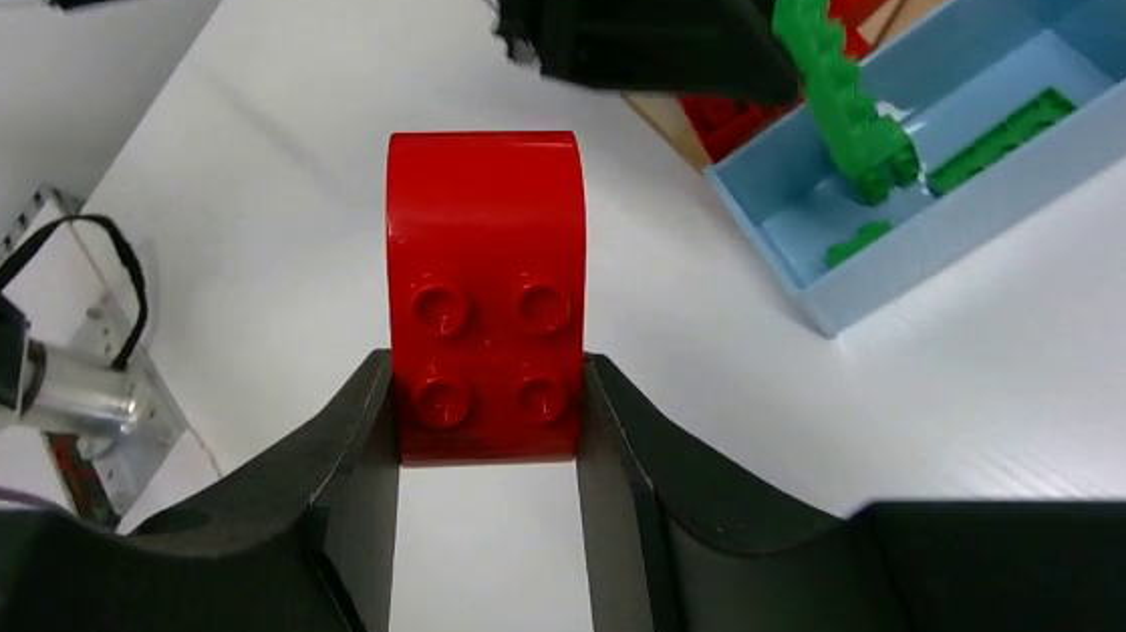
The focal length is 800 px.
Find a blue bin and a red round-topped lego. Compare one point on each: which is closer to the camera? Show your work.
Blue bin: at (975, 228), depth ≈ 33.6 cm
Red round-topped lego: at (484, 288), depth ≈ 12.6 cm
Comparison: 12.6 < 33.6
Closer to the camera: red round-topped lego
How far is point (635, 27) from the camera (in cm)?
25.9
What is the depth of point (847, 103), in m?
0.270
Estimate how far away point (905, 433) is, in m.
0.346
